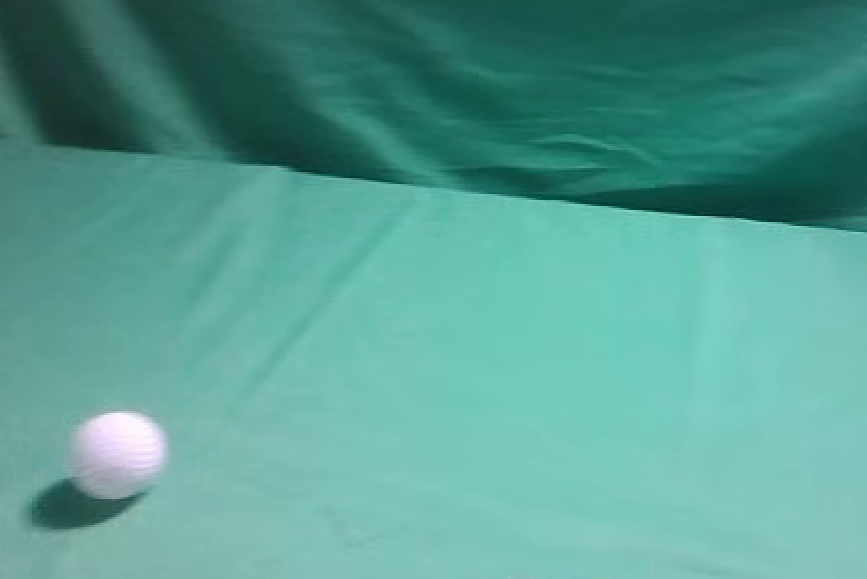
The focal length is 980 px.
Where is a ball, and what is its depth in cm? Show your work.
Pixel: (123, 447)
Edges: (120, 411), (120, 497)
Size in pixels = 497 - 411 = 86 px
Physical size ~ 4.0 cm
Depth = focal length * physical size / size in pixels = 980 * 4.0 / 86 = 45.6 cm
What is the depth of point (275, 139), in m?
0.78
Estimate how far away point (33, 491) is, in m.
0.48
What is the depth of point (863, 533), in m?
0.45
